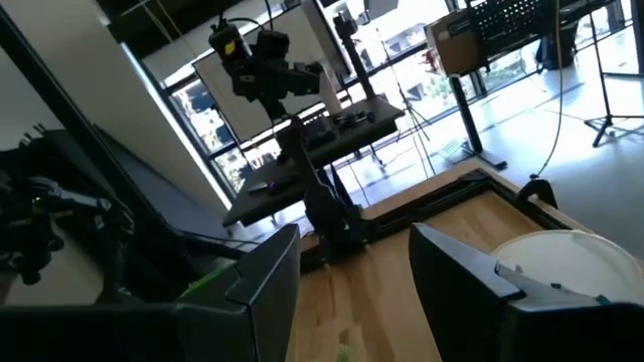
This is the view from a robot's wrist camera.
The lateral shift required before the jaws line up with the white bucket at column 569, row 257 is 11.4 in right.
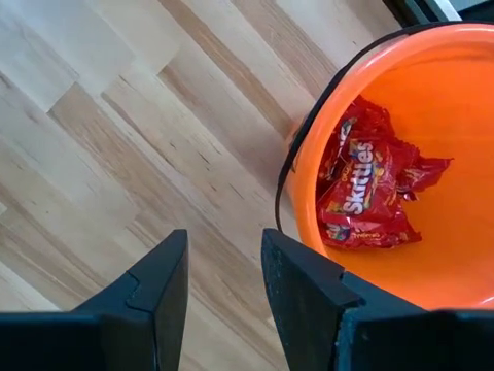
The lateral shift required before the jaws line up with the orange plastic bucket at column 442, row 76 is 5.7 in right.
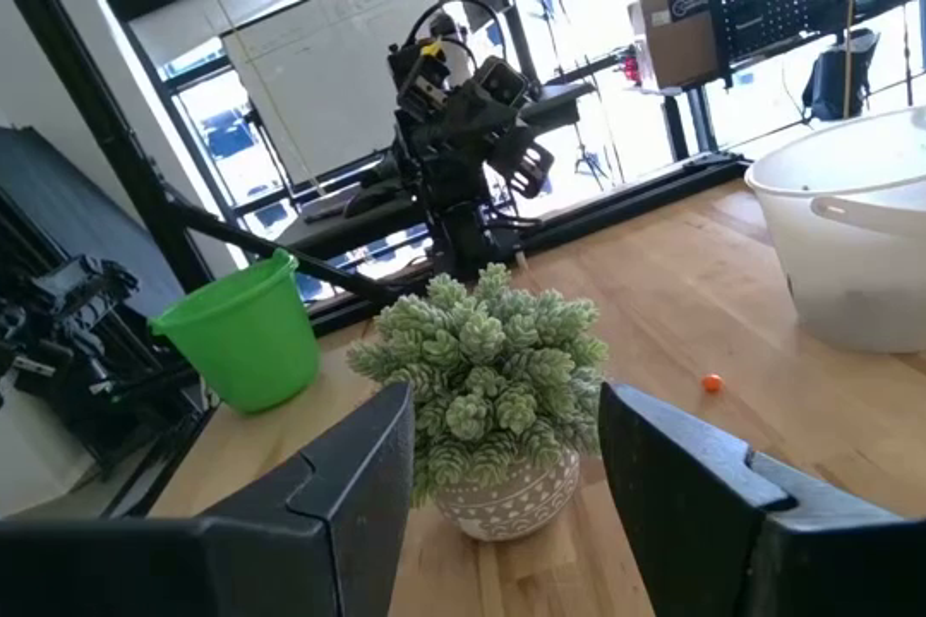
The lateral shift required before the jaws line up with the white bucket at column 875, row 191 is 8.2 in right.
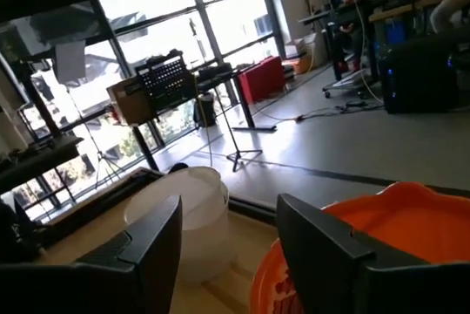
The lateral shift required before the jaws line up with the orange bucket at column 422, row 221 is 5.6 in right.
